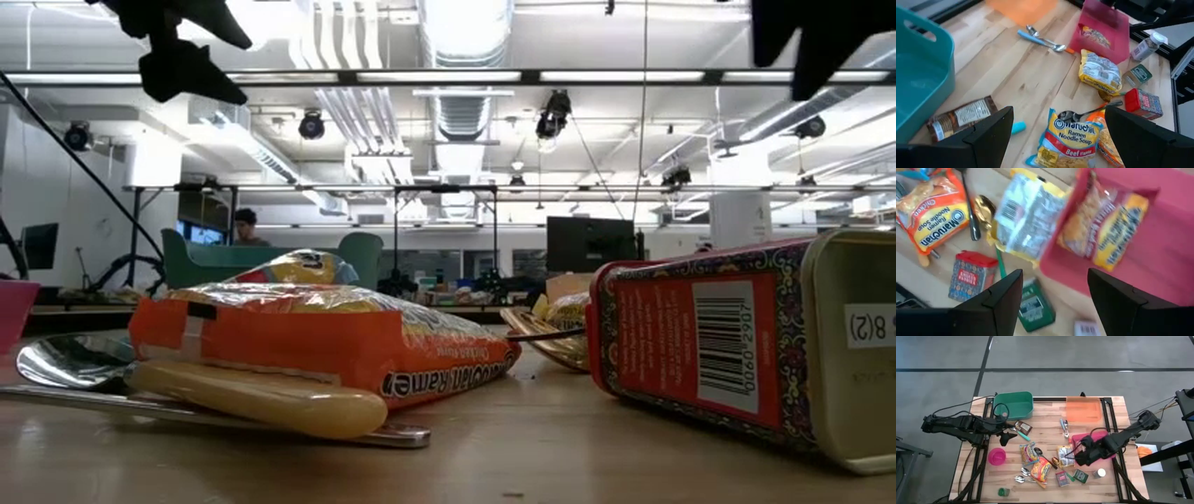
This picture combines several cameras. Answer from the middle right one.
left-right and up-down from the tool axis to the noodle packet at (x=1108, y=231): right by 7.7 centimeters / up by 0.8 centimeters
the noodle packet at (x=1108, y=231) forward distance from tips along the gripper's axis: 10.9 centimeters
